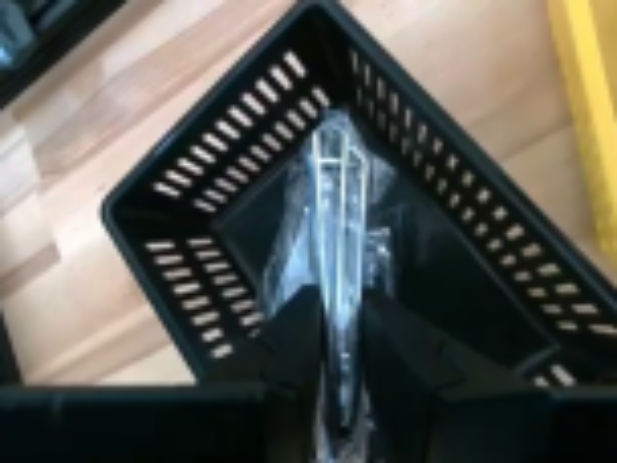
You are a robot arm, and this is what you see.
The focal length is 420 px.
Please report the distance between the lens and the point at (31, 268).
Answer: about 23 cm
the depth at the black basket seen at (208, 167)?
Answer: about 17 cm
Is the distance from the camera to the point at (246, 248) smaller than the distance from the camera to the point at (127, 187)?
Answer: no
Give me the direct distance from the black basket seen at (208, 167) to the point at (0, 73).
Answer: about 16 cm
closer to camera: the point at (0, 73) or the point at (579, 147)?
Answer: the point at (579, 147)
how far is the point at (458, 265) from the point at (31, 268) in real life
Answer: about 23 cm
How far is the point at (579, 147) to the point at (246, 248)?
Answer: about 14 cm
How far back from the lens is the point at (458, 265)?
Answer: about 16 cm
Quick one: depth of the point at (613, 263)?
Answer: about 15 cm
